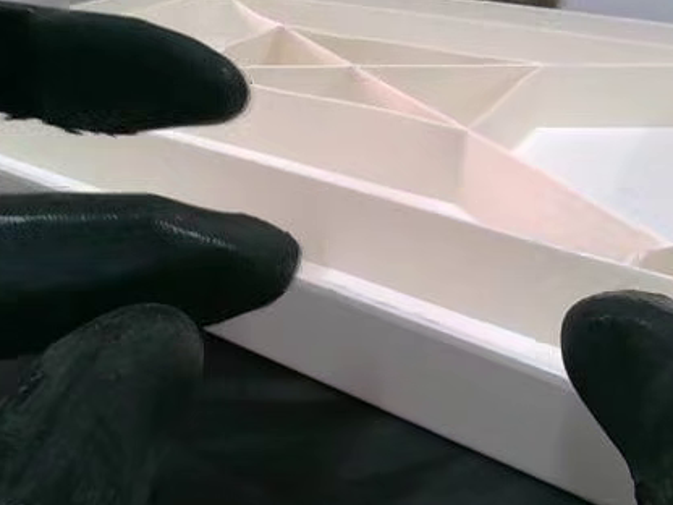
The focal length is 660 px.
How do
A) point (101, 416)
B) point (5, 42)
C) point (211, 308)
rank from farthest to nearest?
point (5, 42)
point (211, 308)
point (101, 416)

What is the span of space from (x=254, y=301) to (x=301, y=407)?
7.9 centimetres

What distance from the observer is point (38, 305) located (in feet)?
0.29

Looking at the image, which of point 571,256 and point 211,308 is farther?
point 571,256

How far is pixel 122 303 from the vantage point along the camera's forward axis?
9.4cm

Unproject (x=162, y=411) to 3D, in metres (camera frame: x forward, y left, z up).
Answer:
(0.078, 0.021, -0.019)

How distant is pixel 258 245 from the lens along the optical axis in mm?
105

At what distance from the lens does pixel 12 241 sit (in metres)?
0.09

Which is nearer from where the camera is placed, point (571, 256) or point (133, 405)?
point (133, 405)

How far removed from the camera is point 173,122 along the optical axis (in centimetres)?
16.3

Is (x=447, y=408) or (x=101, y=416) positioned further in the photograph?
(x=447, y=408)

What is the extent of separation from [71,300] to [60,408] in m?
0.03

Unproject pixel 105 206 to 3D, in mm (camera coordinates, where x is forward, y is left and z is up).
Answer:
(94, 33, 7)

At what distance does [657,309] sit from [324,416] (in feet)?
0.36

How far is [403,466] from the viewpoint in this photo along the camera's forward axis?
6.41 inches

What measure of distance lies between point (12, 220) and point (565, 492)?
0.13 m

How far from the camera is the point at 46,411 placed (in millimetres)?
66

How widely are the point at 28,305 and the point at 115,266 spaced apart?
0.01 metres

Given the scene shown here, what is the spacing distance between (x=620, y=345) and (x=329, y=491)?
0.09 meters

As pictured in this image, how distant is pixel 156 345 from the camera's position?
84 mm

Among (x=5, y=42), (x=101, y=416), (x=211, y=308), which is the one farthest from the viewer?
(x=5, y=42)

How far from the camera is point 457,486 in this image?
0.16 meters

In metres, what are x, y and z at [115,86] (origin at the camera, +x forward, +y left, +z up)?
(0.155, 0.053, 0.039)
